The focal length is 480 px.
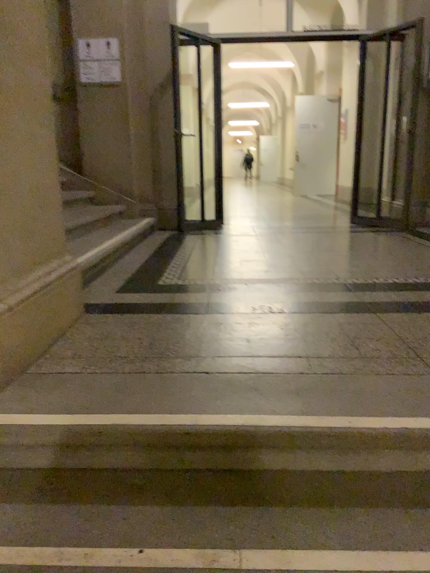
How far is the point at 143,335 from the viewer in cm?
198

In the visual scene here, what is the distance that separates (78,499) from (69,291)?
3.54ft

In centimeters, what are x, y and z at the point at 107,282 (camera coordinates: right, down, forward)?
(-67, 1, 299)

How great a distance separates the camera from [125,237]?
13.2ft

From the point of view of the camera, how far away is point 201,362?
66.6 inches

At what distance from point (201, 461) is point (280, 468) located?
0.73 ft

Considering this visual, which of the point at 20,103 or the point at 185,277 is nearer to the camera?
the point at 20,103

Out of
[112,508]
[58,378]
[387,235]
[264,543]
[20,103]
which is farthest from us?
[387,235]

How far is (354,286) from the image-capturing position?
8.95ft

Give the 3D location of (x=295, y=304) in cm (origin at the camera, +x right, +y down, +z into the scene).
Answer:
(41, 12, 241)

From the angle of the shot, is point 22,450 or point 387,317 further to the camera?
point 387,317

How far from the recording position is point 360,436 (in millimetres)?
1271

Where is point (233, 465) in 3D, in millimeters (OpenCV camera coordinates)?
(54, 527, 1352)

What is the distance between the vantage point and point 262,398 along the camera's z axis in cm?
143

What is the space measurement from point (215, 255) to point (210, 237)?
84cm

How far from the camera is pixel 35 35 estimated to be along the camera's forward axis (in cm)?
185

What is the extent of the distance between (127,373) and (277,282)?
148 cm

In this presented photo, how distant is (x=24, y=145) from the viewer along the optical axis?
68.9 inches

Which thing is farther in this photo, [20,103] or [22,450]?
[20,103]

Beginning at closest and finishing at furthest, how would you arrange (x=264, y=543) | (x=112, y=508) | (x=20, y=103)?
(x=264, y=543), (x=112, y=508), (x=20, y=103)

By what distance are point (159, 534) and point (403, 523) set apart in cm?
58

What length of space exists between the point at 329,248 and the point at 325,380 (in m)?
2.49

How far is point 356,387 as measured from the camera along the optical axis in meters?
1.49
